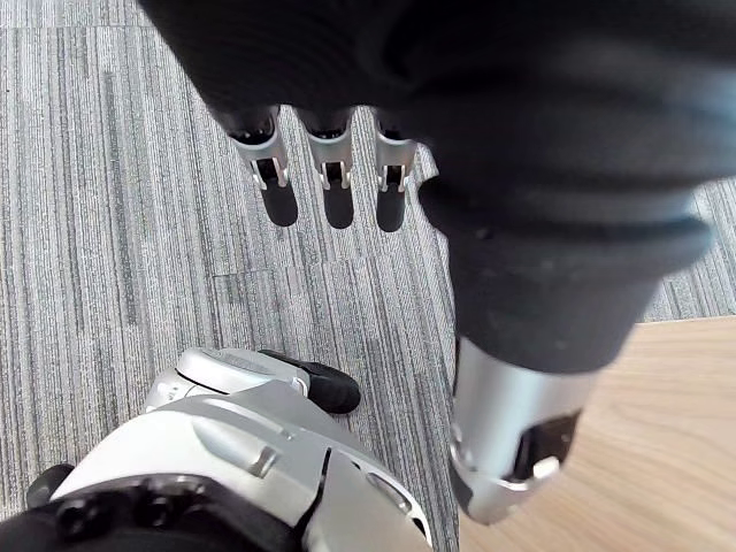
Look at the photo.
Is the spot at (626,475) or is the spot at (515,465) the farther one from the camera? The spot at (626,475).
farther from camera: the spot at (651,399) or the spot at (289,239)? The spot at (289,239).
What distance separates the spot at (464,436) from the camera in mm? 87 mm.
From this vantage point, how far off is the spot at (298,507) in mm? 122 mm.
